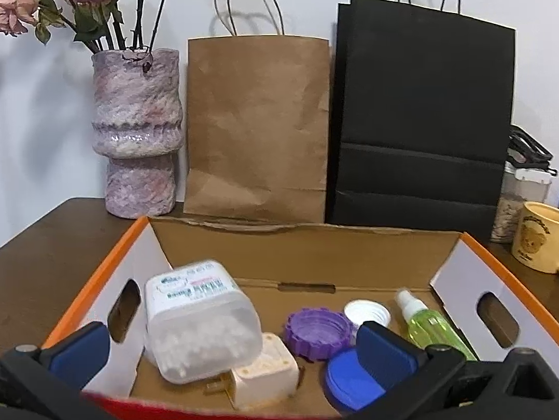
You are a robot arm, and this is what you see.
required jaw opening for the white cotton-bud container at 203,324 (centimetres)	7
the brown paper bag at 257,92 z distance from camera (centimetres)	52
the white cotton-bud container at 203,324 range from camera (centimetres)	23
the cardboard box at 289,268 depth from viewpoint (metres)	0.39
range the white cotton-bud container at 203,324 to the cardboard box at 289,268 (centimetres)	18
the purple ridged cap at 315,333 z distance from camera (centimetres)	29
